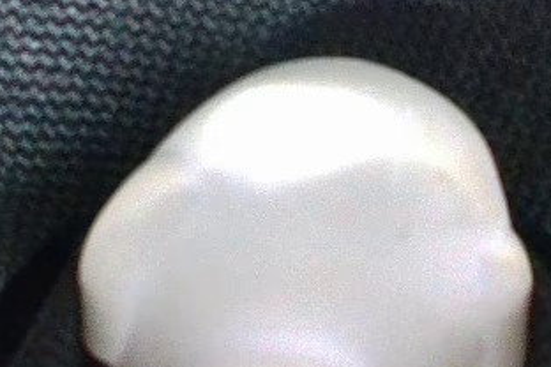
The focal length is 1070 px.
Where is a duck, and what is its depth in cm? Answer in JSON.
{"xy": [306, 272], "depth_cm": 9.5}
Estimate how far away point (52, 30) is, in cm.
12.2
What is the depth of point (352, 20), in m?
0.119
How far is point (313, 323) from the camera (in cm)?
9.3
